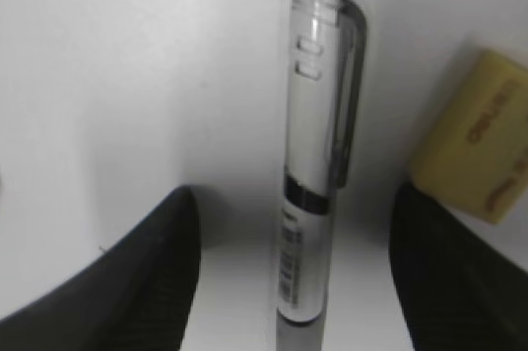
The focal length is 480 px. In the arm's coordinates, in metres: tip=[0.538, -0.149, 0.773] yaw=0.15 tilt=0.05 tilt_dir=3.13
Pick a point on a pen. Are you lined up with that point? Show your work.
Pen: pixel (327, 24)
Going straight down, the gripper lands at: (298, 223)
Gap right in the image: about 0.006 m
Gap up in the image: about 0.053 m
Image right, in the arm's axes = (cos(yaw), sin(yaw)) = (cos(0.15), sin(0.15)) = (0.989, 0.149)
Image up, in the arm's axes = (-sin(yaw), cos(yaw)) = (-0.149, 0.989)
Move = gap right * image right + gap up * image up = 0.006 * (0.989, 0.149) + 0.053 * (-0.149, 0.989) = (-0.002, 0.053) m
Goal = tip + move = (0.538, -0.149) + (-0.002, 0.053) = (0.536, -0.096) m
Distance to move = sqrt((-0.002)^2 + 0.053^2) = 0.053 m
Lined up (within 0.02 m)? 0.053 >= 0.02, so no
